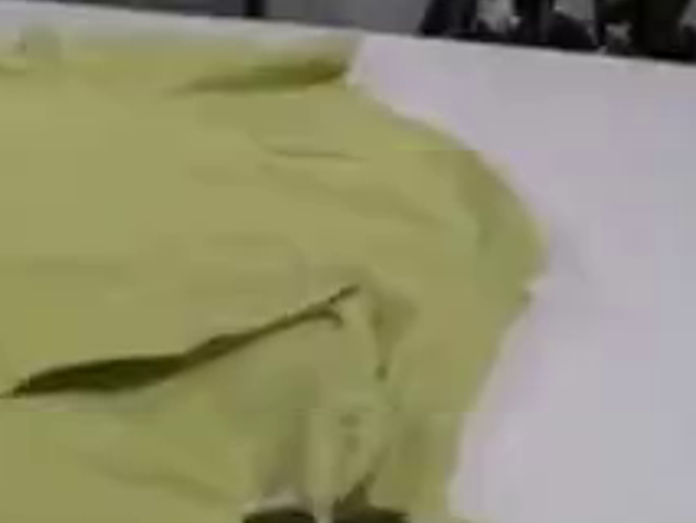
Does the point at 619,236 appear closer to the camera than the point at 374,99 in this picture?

yep

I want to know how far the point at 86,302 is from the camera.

Maybe 11.7 inches.

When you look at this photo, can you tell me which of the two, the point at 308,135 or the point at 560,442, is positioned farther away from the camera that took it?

The point at 308,135, I'd say.

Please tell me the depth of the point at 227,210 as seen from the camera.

Close to 14.0 inches.

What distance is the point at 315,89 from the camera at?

The camera is 18.5 inches from the point at 315,89.

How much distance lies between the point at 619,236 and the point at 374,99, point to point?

I'd say 5.4 inches.

